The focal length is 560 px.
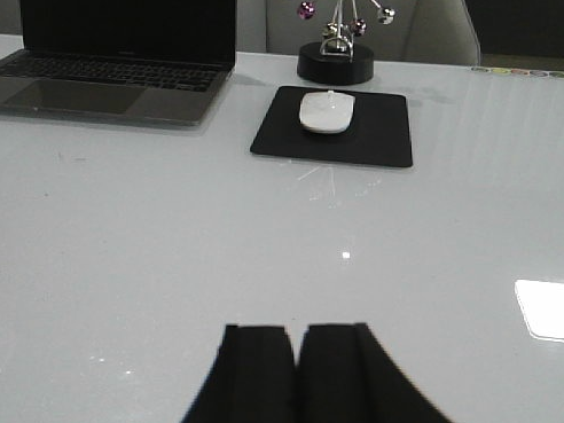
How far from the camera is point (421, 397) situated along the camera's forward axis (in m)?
0.086

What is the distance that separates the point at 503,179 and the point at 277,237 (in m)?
0.244

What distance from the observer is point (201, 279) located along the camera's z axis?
1.304 ft

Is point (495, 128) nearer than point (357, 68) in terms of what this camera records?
Yes

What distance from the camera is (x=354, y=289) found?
39.3 centimetres

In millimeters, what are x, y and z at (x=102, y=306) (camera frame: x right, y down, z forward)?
(-117, 62, 370)

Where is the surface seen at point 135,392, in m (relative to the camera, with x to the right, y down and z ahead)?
(-0.080, 0.099, 0.312)

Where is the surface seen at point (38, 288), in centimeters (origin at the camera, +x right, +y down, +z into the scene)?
(-16.3, 5.2, 38.3)

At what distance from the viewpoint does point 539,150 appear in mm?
601

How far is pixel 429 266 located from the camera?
1.373ft

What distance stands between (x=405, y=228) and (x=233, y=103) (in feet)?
1.012

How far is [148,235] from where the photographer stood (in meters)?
0.440

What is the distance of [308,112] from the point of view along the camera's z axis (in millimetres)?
611

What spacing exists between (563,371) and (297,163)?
30.3cm

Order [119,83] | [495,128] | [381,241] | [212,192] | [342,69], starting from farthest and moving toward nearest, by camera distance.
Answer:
[342,69] > [119,83] > [495,128] > [212,192] > [381,241]

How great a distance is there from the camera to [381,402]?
0.084m

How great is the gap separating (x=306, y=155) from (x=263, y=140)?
56 millimetres

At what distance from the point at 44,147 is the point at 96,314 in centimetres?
26.5

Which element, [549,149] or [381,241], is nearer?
[381,241]

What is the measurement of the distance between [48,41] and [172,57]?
0.576 feet

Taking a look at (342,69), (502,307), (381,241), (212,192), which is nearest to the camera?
(502,307)

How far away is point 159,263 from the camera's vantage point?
16.18 inches

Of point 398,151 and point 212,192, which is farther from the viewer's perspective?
point 398,151
